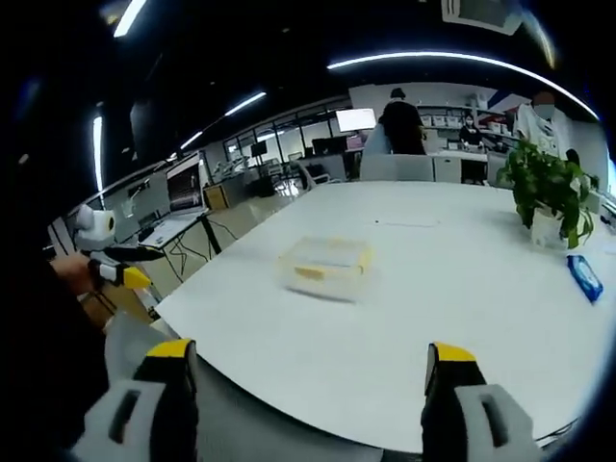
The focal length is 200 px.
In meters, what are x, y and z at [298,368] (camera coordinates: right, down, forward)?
(-0.015, 0.182, 0.271)

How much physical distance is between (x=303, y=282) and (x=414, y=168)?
3.254ft

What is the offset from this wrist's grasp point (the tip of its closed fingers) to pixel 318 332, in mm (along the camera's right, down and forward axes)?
(4, 89, 199)

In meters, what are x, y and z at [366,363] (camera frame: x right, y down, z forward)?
(0.083, 0.167, 0.253)

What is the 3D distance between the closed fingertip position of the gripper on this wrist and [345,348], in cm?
19.3

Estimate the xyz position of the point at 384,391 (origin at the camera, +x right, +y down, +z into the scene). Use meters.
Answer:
(0.100, 0.189, 0.206)

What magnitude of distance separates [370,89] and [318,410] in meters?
5.183

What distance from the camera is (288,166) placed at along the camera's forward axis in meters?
5.088

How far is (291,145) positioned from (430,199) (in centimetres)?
518.9

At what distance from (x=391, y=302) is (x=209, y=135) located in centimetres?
660.0

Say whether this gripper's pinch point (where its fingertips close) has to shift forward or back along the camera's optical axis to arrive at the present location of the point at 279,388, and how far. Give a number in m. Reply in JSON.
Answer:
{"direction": "forward", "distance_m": 0.116}

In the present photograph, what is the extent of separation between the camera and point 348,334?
1.013ft

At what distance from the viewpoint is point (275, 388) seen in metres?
0.244

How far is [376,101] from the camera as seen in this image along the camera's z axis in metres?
3.507

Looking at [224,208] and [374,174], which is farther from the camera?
[224,208]

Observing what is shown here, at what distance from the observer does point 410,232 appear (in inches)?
21.46

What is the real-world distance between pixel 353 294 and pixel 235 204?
16.704ft

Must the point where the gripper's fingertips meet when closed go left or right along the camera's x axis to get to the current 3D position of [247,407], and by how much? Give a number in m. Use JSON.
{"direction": "left", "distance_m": 0.103}

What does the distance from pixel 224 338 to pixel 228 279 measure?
0.217m

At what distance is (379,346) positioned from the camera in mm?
272

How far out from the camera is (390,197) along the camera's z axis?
2.765ft

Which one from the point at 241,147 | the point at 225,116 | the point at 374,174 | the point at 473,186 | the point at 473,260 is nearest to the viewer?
the point at 473,260

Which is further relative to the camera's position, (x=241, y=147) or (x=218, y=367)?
(x=241, y=147)

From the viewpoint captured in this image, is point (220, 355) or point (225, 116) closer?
point (220, 355)

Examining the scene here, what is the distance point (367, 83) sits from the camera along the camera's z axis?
345.5cm

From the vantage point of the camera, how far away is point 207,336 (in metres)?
0.358

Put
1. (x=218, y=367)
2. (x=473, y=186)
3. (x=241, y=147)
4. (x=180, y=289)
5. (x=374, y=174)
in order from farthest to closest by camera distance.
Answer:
(x=241, y=147) > (x=374, y=174) > (x=473, y=186) > (x=180, y=289) > (x=218, y=367)
